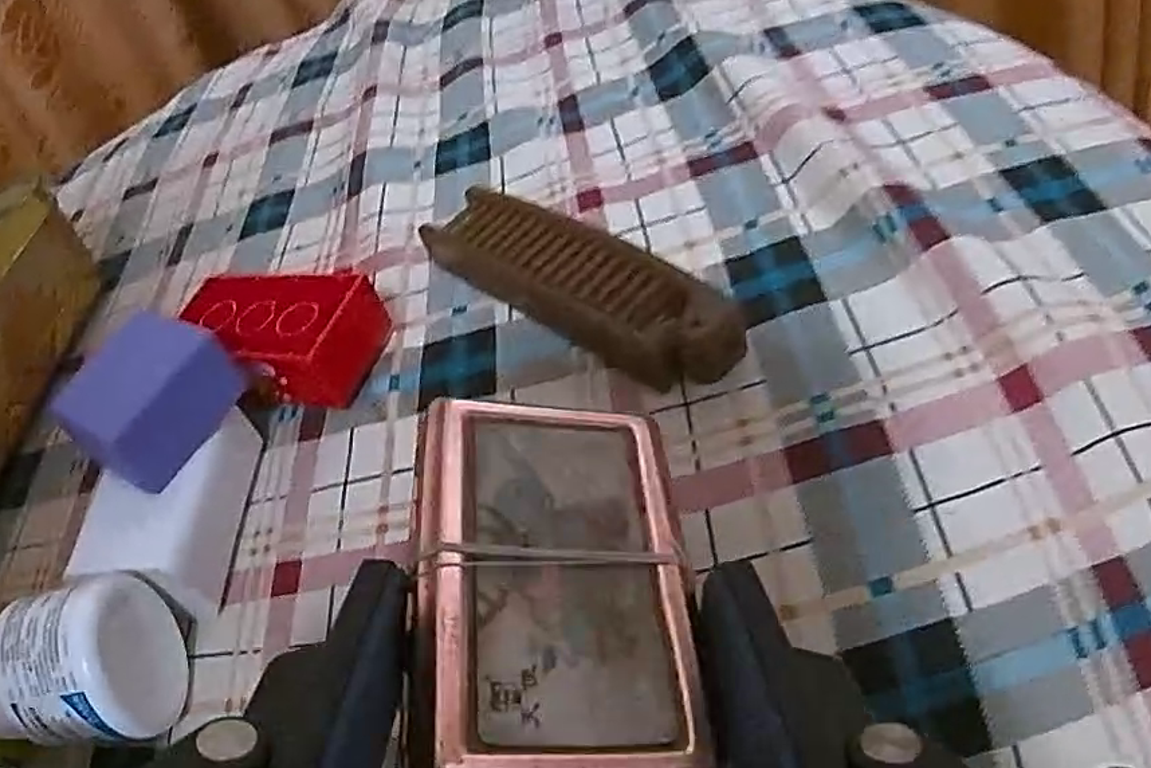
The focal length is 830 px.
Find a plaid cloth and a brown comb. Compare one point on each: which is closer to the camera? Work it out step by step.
Plaid cloth: pixel (1037, 447), depth: about 13.6 cm
Brown comb: pixel (582, 283), depth: about 19.6 cm
Depths: 13.6 < 19.6
Closer: plaid cloth
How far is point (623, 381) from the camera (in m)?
0.190
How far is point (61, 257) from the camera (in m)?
0.275
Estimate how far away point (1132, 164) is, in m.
0.173
